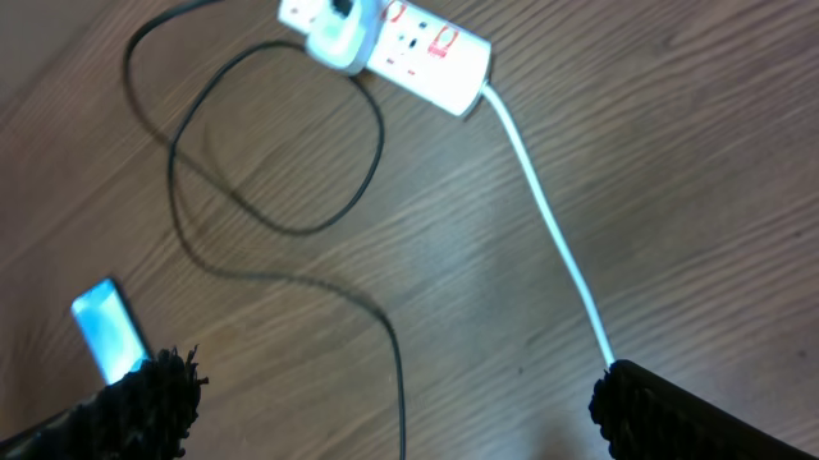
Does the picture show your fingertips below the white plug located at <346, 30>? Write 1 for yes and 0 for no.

1.

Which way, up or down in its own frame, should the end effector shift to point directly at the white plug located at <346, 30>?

Move the gripper up.

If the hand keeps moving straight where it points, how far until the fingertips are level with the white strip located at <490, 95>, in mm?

Looks like 299 millimetres.

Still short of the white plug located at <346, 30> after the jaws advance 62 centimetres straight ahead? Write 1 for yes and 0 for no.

0

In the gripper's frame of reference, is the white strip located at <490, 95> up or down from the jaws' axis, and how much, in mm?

You'd move 28 millimetres up.

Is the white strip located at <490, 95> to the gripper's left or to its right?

The white strip located at <490, 95>? right.

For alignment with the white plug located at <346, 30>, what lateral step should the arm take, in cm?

Close to 5.1 centimetres left.

